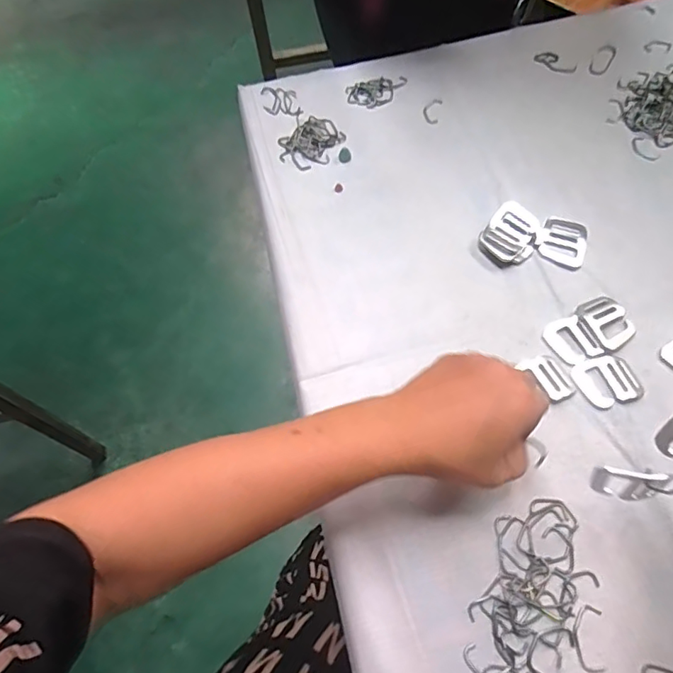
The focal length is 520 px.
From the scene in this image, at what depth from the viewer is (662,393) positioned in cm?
40.4

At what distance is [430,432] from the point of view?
0.301m

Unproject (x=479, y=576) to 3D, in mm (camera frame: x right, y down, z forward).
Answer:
(98, 164, 354)

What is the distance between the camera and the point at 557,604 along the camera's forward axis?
0.343 metres

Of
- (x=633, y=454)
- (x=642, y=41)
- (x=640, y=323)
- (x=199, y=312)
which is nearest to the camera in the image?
(x=633, y=454)

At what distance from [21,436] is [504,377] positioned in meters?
1.357

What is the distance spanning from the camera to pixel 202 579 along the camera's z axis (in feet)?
3.777

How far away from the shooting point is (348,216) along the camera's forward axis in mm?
518

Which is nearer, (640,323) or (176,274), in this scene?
(640,323)

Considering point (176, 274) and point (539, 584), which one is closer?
point (539, 584)

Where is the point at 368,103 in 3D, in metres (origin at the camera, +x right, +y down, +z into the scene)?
(0.037, -0.270, 0.598)

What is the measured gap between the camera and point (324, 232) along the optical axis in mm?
508

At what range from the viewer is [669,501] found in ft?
1.209

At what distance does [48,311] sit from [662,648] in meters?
1.597

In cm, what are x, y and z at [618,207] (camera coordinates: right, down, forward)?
(26.8, -12.3, 49.1)

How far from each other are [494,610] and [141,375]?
1.223 meters

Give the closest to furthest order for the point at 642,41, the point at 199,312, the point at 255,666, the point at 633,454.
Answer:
the point at 633,454
the point at 255,666
the point at 642,41
the point at 199,312

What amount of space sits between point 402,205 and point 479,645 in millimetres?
379

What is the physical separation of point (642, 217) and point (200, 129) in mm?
1798

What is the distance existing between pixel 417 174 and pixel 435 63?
18.7 centimetres

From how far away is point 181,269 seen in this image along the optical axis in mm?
1556

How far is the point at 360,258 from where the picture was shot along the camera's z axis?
19.38 inches

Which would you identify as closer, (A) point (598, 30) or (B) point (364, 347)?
(B) point (364, 347)
